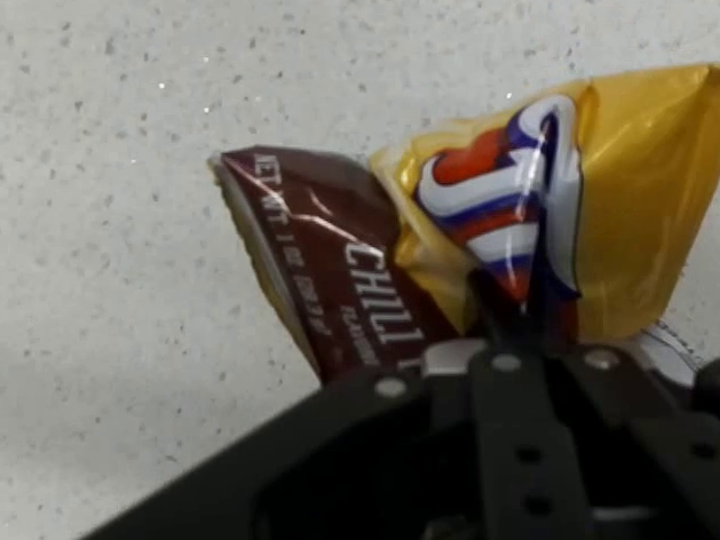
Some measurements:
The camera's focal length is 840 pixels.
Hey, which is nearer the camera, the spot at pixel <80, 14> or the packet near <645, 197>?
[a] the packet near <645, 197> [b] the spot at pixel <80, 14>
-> [a]
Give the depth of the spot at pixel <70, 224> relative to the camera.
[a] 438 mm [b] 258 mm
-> [b]
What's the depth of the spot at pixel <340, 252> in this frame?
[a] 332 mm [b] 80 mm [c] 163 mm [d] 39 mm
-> [c]
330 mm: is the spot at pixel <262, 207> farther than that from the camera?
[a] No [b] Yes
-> [a]
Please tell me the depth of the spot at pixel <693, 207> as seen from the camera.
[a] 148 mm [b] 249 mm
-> [a]
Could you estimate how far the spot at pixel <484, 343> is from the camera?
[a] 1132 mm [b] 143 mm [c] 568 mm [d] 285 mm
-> [b]
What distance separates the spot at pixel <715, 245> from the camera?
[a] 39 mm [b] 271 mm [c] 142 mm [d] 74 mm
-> [b]
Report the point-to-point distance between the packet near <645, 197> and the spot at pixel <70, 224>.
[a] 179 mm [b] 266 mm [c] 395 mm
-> [a]
